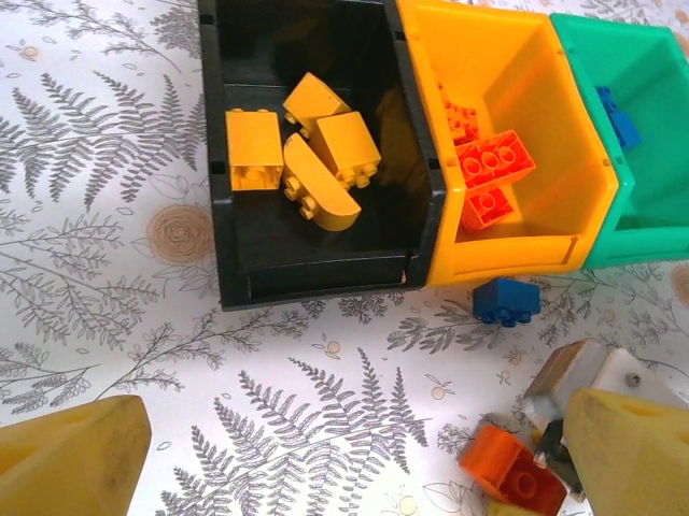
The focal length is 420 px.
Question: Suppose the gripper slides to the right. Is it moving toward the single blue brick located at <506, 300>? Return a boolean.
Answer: true

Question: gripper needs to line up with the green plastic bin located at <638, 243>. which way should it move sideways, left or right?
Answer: right

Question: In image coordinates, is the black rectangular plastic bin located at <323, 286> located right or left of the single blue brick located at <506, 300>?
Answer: left

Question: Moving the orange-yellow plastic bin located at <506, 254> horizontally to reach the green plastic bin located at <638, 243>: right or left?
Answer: right

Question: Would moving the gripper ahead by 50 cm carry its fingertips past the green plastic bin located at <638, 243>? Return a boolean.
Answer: true

